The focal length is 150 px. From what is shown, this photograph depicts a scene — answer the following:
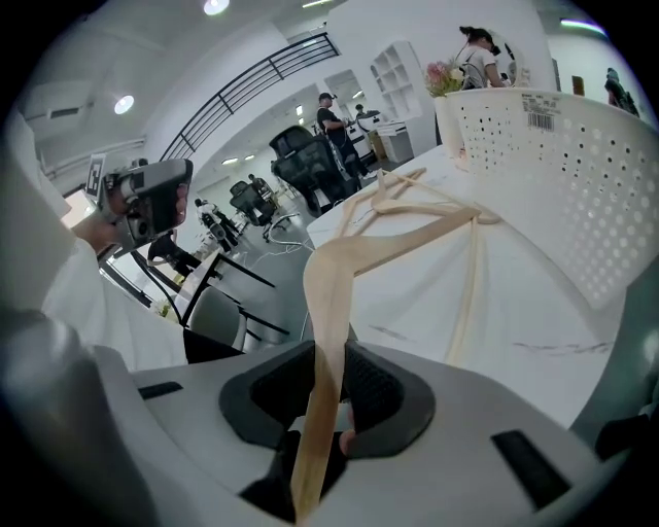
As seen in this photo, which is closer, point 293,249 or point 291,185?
point 291,185

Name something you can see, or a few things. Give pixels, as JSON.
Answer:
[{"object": "held hanger", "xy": [339, 269]}]

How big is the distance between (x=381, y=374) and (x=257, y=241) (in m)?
3.496

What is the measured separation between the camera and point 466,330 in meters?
0.145

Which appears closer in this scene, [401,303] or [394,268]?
[401,303]

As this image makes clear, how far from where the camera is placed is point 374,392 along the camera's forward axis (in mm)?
70

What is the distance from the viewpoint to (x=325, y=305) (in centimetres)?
11.8

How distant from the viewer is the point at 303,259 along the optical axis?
1839mm

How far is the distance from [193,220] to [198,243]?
71.1 cm

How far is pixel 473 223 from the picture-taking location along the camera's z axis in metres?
0.222

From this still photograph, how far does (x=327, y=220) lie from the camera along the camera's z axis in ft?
1.630

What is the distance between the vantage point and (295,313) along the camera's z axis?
1338mm

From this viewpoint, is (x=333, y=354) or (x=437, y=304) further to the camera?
(x=437, y=304)

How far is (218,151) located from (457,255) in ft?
17.286

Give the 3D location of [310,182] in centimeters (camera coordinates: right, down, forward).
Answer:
(-17.0, -69.0, 120.7)

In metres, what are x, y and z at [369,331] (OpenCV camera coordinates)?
(0.056, 0.097, 0.213)

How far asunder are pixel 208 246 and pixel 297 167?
3.981 meters

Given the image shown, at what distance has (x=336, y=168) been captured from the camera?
3.644 feet
